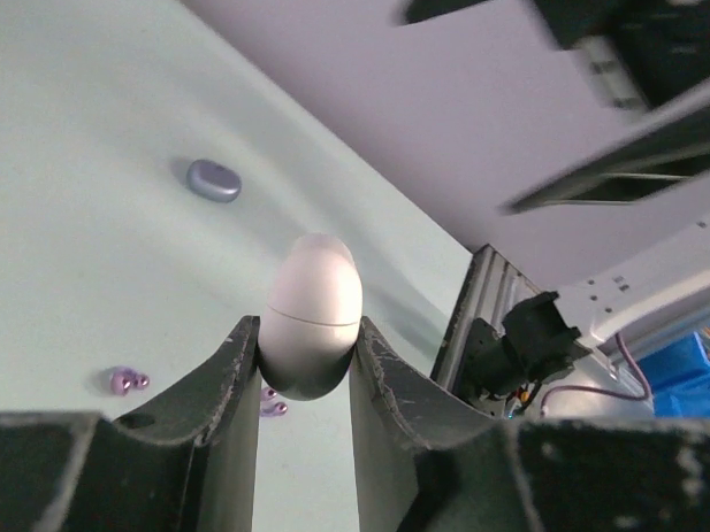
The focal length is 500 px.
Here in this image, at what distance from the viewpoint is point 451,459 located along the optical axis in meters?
0.05

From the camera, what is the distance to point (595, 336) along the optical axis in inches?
20.81

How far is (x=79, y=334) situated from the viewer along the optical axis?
38.5 centimetres

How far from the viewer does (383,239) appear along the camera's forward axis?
2.390ft

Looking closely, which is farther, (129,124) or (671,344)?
(671,344)

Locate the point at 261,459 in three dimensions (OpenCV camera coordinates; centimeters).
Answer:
(-8.0, 16.5, 41.7)

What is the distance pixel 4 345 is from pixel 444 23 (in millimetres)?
702

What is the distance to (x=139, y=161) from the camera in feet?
1.76

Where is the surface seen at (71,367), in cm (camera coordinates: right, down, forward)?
(-22.0, 7.9, 36.7)

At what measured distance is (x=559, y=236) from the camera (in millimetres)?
855

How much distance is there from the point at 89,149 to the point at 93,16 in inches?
10.74

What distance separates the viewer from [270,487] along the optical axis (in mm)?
407

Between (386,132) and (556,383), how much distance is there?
48.2 cm

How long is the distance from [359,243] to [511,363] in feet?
0.81

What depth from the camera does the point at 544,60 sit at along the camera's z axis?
0.73 metres

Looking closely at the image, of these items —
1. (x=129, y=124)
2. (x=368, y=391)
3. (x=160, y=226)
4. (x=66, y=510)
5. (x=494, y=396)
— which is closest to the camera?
(x=66, y=510)

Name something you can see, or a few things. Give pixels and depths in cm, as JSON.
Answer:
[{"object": "purple pebble-like case", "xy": [213, 178], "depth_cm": 55.7}]

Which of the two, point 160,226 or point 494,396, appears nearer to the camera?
point 160,226
